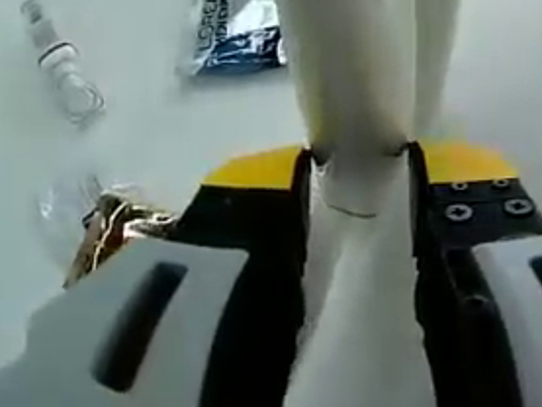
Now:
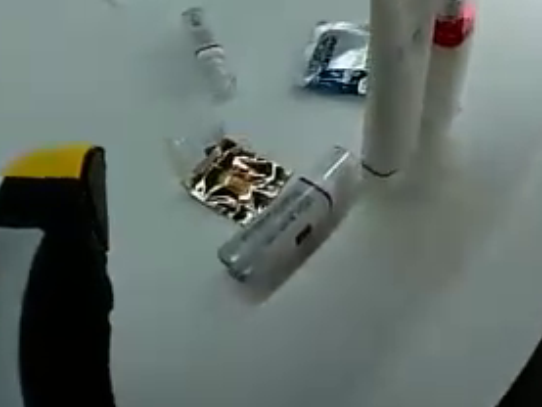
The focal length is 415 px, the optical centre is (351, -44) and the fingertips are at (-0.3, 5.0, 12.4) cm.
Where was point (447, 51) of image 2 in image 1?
out of view
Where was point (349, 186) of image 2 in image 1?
[323, 226]
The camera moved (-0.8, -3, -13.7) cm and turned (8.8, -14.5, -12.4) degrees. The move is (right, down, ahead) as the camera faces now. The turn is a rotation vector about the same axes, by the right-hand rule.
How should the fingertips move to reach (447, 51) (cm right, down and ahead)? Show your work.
Same point in image 1: out of view, so can't triangulate
Depth ~ 24.7 cm
Right of the camera ~ 5.9 cm
Down from the camera ~ 5.9 cm
Offset = (right, down, depth) - fingertips = (5.9, 5.9, 24.7) - (-0.3, 5.0, 12.4) = (6.2, 0.9, 12.3) cm
Between the fingers? no
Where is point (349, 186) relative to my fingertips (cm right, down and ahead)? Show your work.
Same point in image 1: (323, 226)
Lens distortion: large, but it has little effect on this depth
Without the rotation = (323, 226) rotated by (-8.8, 14.5, 12.4) degrees = (359, 324)
Shift in y = 324 - 186 = 138 px
Pixels from centre = 324 - (-44) = 368 px
Depth = (focal length * move down - pixels from centre * move ahead) / shift = (415 * (-3) - 368 * (-13.7)) / 138 = (-1245 - (-5041.6)) / 138 = 3796.6 / 138 = 27.5 cm
Right of the camera ~ -0.2 cm
Down from the camera ~ 17.2 cm
Offset = (right, down, depth) - fingertips = (-0.2, 17.2, 27.5) - (-0.3, 5.0, 12.4) = (0.1, 12.2, 15.1) cm
Between the fingers? no
